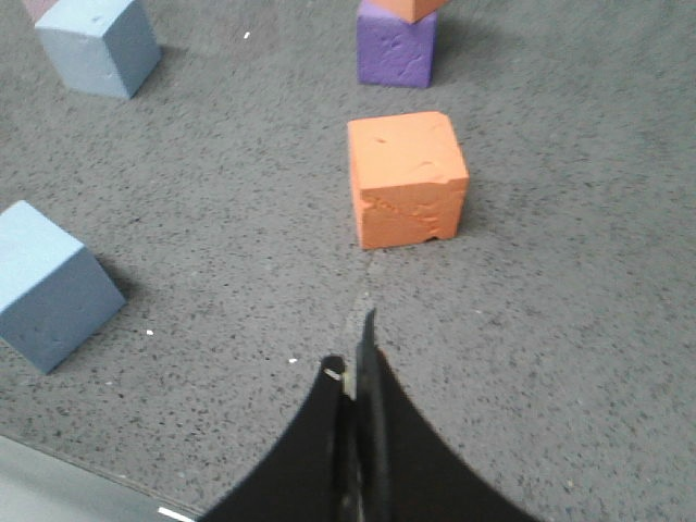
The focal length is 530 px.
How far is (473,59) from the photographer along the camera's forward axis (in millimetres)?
468

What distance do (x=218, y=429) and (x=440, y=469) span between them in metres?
0.238

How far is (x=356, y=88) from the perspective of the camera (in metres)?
0.451

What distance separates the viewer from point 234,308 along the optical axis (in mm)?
329

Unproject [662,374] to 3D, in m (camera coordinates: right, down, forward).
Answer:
(0.173, 0.069, 0.295)

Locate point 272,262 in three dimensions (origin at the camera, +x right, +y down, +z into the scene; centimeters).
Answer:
(-4.7, 0.9, 34.8)

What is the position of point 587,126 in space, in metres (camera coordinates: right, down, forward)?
(0.186, -0.093, 0.413)

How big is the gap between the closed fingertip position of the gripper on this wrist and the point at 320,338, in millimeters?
200

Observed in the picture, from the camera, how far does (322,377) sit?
0.329 ft

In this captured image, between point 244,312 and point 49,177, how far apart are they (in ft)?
0.649

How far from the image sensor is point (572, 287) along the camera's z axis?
0.329 metres

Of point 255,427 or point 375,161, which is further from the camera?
point 375,161

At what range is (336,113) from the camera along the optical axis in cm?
43.3

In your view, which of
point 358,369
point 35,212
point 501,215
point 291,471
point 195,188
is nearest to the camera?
point 291,471

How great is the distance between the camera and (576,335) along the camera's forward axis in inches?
12.21

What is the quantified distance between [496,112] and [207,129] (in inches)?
9.07

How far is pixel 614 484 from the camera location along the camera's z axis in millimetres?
262

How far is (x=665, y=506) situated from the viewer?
256mm

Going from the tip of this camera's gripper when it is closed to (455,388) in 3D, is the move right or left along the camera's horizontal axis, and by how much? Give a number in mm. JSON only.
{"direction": "right", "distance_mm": 57}

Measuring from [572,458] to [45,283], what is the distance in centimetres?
28.2

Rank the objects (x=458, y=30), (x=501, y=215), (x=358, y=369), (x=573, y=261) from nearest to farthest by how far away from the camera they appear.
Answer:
(x=358, y=369) < (x=573, y=261) < (x=501, y=215) < (x=458, y=30)

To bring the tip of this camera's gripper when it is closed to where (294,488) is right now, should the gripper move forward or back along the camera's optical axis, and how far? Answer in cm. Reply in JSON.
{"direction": "back", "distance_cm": 4.8}

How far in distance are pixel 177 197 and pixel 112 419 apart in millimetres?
160

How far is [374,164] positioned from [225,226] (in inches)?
4.65

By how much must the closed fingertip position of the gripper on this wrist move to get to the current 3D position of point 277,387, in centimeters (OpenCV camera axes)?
(-4.0, 4.5, 18.2)

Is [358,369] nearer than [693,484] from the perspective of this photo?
Yes

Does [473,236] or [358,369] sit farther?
[473,236]
